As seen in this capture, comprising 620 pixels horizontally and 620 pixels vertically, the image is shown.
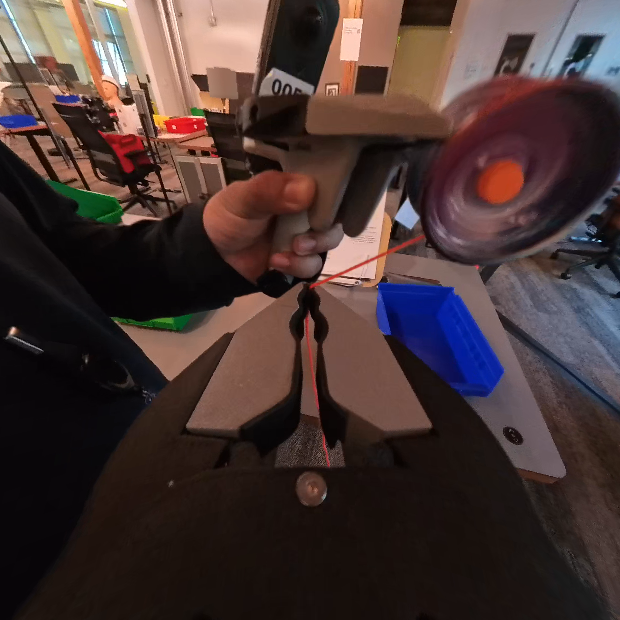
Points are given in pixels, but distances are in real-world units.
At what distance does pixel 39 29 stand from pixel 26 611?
7.73m

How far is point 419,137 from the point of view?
9.5 centimetres

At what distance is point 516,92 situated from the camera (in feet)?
0.23

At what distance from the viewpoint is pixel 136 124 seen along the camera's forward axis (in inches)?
107.48

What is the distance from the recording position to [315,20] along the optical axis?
17.2cm

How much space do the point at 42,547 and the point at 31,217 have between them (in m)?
0.25

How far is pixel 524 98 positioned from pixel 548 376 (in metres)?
2.07

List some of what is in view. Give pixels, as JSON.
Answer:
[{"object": "table", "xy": [503, 436]}, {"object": "red string", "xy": [369, 260]}]

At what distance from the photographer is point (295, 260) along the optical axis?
18.9cm

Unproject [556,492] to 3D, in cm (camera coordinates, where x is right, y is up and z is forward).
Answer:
(104.7, -77.7, 110.5)

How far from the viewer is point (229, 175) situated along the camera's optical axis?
2.66 meters

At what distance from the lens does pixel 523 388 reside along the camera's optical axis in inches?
23.87

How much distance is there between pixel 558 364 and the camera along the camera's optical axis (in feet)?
5.24

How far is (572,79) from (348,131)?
6.8 cm

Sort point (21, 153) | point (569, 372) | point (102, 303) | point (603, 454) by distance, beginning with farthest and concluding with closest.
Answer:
point (21, 153), point (569, 372), point (603, 454), point (102, 303)

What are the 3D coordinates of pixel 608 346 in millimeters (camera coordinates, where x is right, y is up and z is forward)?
(1998, -248, 1741)

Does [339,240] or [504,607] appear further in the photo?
[339,240]

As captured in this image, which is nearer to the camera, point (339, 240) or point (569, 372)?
point (339, 240)
